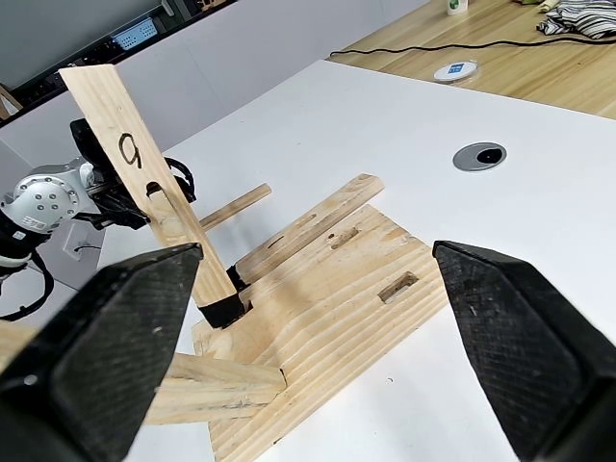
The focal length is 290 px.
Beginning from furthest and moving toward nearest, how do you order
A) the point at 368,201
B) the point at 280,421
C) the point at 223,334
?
the point at 368,201
the point at 223,334
the point at 280,421

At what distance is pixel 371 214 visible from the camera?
0.335 m

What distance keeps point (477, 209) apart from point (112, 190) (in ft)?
1.220

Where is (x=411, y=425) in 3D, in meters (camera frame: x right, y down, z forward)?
(0.067, 0.128, 0.203)

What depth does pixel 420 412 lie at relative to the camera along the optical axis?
20.6cm

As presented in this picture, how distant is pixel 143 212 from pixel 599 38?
0.726m

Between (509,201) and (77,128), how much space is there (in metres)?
0.421

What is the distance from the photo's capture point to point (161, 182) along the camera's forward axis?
0.816 ft

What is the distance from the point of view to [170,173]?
25.6 cm

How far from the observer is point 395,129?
486 mm

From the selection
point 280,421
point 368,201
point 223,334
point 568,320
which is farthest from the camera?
point 368,201

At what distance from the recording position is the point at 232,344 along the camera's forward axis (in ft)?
0.905

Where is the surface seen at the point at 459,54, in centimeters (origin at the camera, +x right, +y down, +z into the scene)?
(30.3, -38.8, 60.9)

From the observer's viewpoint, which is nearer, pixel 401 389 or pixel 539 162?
pixel 401 389

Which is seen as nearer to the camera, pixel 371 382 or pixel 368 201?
pixel 371 382

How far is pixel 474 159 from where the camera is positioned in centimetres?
36.7

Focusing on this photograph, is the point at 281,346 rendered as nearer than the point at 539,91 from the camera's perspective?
Yes

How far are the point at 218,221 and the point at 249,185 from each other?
99 mm

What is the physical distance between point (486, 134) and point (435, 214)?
155mm

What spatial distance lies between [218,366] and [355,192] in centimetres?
27.8

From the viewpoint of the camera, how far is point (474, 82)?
51.4cm

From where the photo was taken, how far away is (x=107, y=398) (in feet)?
0.189

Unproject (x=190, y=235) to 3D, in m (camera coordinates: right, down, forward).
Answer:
(-0.110, -0.005, 0.259)
